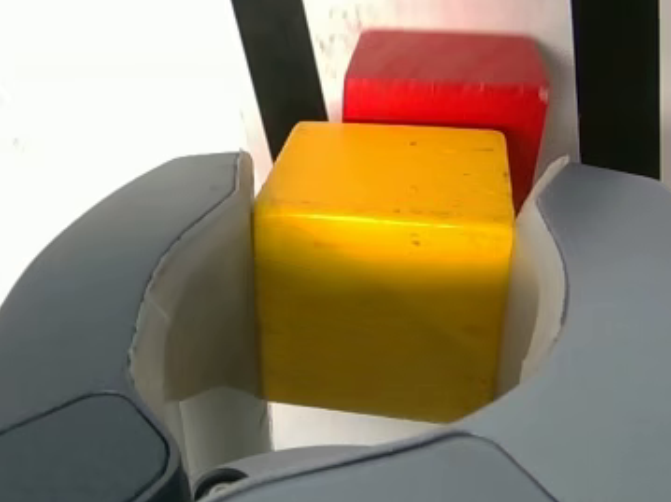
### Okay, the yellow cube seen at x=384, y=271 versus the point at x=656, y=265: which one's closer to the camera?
The point at x=656, y=265.

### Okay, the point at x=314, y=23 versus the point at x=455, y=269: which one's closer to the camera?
The point at x=455, y=269.

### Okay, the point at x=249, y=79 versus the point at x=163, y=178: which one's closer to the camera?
The point at x=163, y=178.

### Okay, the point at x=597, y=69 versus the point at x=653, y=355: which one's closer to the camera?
The point at x=653, y=355.

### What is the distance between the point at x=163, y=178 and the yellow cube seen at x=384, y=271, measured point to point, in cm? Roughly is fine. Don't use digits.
Four centimetres.

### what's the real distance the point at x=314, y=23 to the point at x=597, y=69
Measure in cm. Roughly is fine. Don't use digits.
Seven centimetres.

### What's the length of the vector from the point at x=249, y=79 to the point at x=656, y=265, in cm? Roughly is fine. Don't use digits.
Thirteen centimetres.

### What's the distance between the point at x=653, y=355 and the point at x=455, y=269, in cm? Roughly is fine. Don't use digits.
Four centimetres.

